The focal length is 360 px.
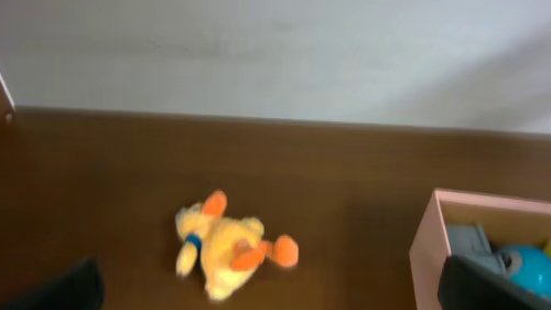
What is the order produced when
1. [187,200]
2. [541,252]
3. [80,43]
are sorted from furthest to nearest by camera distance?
[80,43] > [187,200] > [541,252]

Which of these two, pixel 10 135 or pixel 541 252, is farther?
pixel 10 135

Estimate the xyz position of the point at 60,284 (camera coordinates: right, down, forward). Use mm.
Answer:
(-47, 28, 78)

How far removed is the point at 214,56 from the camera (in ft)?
1.943

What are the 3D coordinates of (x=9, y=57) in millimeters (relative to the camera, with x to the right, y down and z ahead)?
(-475, -173, 627)

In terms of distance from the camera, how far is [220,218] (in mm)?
395

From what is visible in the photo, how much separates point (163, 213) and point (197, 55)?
0.271 meters

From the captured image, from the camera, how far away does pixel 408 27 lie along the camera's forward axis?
1.755ft

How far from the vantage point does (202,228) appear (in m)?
0.390

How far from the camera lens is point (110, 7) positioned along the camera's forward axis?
0.557m

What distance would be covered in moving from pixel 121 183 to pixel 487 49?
0.586 metres

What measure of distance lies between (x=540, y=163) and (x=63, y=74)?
2.685 ft

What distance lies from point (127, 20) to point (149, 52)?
0.059 metres

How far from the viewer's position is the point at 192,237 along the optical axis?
383 mm

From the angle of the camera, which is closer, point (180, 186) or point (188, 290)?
point (188, 290)

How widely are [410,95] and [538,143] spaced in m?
0.229

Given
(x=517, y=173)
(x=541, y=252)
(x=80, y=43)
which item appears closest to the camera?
(x=541, y=252)

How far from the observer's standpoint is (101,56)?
60.9cm

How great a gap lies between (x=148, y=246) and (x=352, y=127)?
0.388m

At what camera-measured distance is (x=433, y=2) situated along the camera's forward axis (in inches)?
20.09

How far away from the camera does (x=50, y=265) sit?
0.408 m

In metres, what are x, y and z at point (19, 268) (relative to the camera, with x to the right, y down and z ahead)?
(-0.292, 0.130, 0.405)

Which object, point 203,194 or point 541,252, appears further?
point 203,194
